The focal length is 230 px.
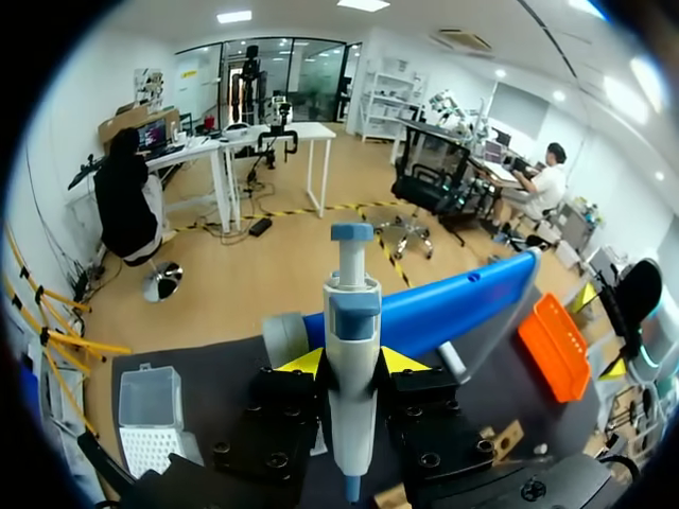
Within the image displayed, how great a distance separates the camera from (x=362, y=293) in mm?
89

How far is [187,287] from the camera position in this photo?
122.6 cm

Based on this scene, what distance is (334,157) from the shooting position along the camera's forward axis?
9.957ft

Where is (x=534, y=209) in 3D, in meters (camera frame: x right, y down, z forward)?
(1.934, -0.586, 1.735)

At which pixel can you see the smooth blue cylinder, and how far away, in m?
[447,305], 0.144 m

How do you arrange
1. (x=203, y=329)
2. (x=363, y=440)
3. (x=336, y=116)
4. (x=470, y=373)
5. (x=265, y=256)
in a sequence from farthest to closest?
1. (x=336, y=116)
2. (x=265, y=256)
3. (x=203, y=329)
4. (x=470, y=373)
5. (x=363, y=440)

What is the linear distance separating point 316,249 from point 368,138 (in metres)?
3.53

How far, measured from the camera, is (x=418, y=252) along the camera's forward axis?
1760 mm

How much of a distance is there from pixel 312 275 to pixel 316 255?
0.627 ft

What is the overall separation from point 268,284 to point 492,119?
6.39m

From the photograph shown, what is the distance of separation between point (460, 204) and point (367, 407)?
7.522 ft

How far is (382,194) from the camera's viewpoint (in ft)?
7.91

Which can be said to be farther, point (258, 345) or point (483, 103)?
point (483, 103)

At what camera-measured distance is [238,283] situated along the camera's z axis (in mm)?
1332

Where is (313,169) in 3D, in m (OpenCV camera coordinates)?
(-0.464, -1.208, 2.633)

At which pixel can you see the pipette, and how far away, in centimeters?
(352, 317), 8.2 centimeters

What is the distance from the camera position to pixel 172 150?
1.02m

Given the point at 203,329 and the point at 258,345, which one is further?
the point at 203,329

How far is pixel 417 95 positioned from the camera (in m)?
3.56
